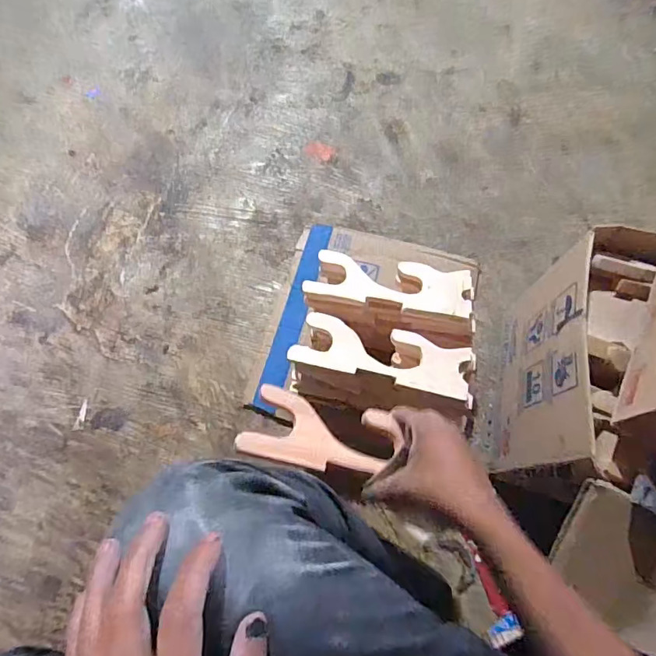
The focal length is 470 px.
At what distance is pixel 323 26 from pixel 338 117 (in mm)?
281

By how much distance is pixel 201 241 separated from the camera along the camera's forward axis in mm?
844

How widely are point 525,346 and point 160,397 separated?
1.774 feet

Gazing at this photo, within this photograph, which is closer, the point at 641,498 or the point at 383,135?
the point at 641,498

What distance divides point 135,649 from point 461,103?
41.58 inches

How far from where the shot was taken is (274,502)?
1.033 ft

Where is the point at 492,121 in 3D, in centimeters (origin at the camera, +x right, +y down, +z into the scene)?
(34.8, -44.0, 97.6)

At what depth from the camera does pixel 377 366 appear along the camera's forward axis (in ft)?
2.02

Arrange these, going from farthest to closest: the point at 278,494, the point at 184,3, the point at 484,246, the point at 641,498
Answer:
1. the point at 184,3
2. the point at 484,246
3. the point at 641,498
4. the point at 278,494

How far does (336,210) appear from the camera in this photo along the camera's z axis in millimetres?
884

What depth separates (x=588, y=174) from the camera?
0.95 metres

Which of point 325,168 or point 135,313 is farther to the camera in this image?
point 325,168

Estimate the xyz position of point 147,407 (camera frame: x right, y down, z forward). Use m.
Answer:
(-0.276, 0.117, 0.734)

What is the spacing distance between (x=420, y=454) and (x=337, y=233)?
0.49 m

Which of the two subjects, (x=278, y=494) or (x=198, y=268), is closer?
(x=278, y=494)

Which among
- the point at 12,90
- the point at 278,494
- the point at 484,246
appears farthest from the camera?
the point at 12,90

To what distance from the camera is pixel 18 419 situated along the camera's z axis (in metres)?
0.72

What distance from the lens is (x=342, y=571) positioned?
12.46 inches

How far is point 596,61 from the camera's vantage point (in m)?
1.06

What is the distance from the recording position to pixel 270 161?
919 millimetres

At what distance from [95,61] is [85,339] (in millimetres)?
671

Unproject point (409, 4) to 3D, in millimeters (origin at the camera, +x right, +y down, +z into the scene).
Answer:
(199, -796, 1103)

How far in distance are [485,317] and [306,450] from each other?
1.488 feet
